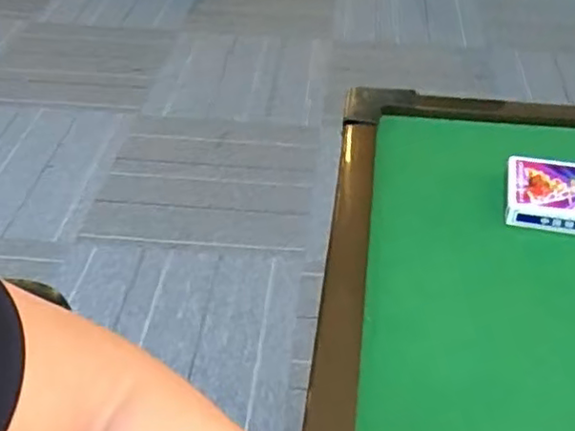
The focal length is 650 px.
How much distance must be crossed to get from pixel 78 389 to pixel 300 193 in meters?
1.273

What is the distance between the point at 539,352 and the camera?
0.374 metres

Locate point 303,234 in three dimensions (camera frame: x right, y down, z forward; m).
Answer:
(0.035, 0.040, 1.390)

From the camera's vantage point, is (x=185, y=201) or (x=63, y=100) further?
(x=63, y=100)

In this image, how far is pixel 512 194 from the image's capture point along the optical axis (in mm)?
451

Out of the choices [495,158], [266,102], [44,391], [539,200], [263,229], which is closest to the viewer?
[44,391]

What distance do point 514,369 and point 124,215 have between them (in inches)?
46.43

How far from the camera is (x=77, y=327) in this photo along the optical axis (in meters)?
0.261

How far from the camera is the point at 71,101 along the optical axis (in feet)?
5.575

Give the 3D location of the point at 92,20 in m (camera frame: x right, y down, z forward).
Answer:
(-0.603, -0.602, 2.037)

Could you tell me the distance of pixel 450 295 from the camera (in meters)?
0.401

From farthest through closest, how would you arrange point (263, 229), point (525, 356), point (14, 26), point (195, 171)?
1. point (14, 26)
2. point (195, 171)
3. point (263, 229)
4. point (525, 356)

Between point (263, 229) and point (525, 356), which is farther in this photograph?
point (263, 229)

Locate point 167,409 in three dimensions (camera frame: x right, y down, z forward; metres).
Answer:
(-0.047, 0.075, 0.255)

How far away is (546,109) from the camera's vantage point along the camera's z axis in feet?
1.815

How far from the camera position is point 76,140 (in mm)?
1656

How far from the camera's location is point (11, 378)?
22.0 centimetres

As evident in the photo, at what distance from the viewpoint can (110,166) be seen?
156.4cm

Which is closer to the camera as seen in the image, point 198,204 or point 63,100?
point 198,204

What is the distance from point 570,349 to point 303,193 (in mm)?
1147

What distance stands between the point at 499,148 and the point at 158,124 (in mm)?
1299

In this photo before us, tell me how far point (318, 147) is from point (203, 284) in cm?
49.0

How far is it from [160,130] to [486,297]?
1.369 metres
